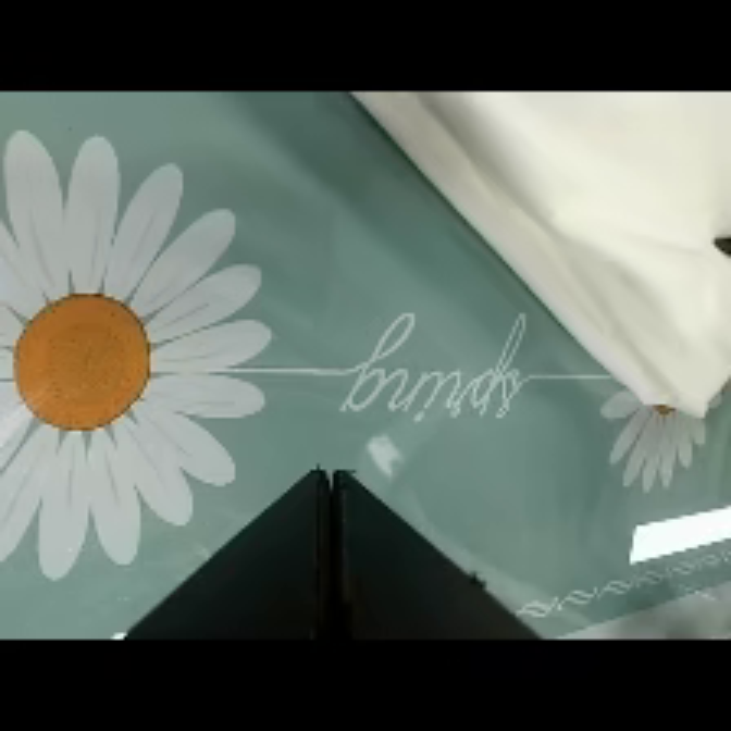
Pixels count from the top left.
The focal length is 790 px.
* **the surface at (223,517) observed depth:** 25.2 cm.
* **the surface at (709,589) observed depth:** 48.0 cm.
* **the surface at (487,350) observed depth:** 31.6 cm.
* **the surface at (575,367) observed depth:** 35.4 cm.
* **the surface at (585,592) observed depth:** 39.4 cm.
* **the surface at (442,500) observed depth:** 31.5 cm.
